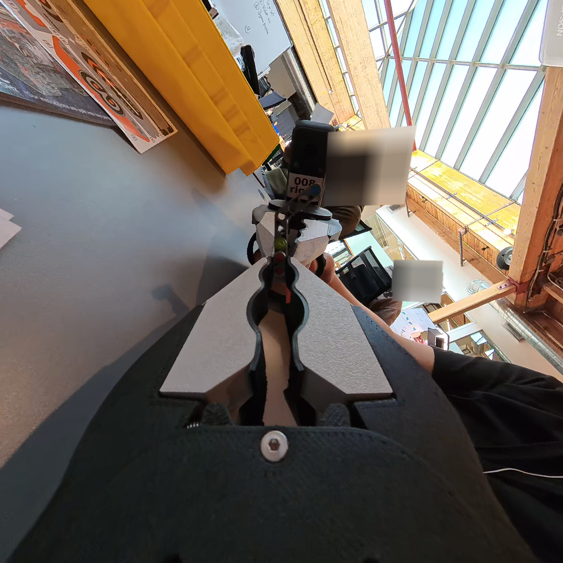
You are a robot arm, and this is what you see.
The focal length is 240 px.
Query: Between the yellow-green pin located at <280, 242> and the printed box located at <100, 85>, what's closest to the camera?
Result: The yellow-green pin.
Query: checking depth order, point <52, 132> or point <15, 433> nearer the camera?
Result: Point <15, 433>.
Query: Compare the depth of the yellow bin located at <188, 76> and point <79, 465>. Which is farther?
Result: The yellow bin located at <188, 76>.
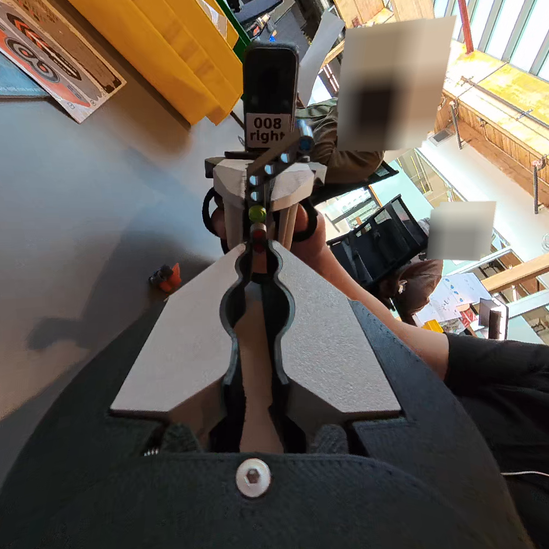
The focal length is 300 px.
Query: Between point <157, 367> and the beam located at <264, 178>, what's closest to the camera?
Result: Point <157, 367>.
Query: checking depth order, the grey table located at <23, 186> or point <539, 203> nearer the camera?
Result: The grey table located at <23, 186>.
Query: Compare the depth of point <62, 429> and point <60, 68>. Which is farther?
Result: Point <60, 68>.
